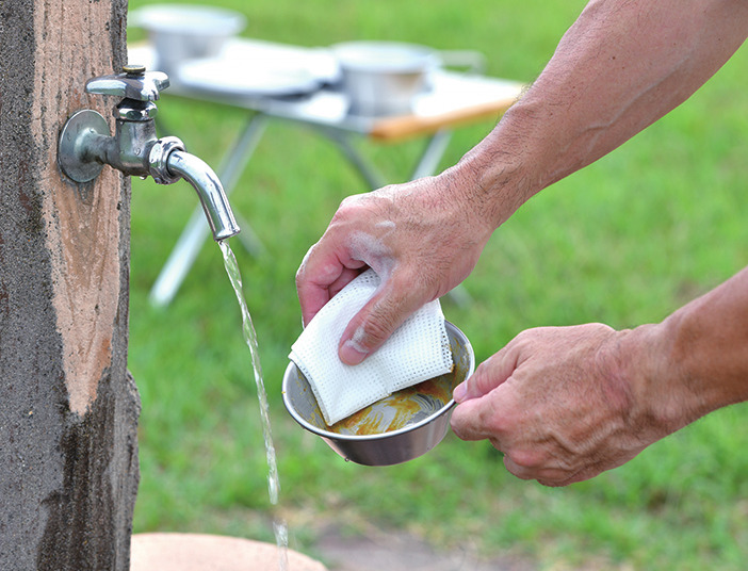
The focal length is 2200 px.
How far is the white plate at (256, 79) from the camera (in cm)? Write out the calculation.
Edge pixels: (176, 73), (318, 84)
Real size ≈ 24.2 cm
Apparent size = √((318 - 176)² + (84 - 73)²) = 142 px
Distance = focal length · real size / apparent size = 2200 · 24.2 / 142 = 374.9 cm
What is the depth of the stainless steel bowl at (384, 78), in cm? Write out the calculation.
Edge pixels: (338, 62), (437, 62)
Real size ≈ 13.4 cm
Apparent size = 437 - 338 = 99 px
Distance = focal length · real size / apparent size = 2200 · 13.4 / 99 = 297.8 cm
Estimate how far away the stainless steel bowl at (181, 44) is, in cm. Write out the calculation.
Edge pixels: (129, 21), (246, 21)
Real size ≈ 20.5 cm
Apparent size = 246 - 129 = 117 px
Distance = focal length · real size / apparent size = 2200 · 20.5 / 117 = 385.5 cm
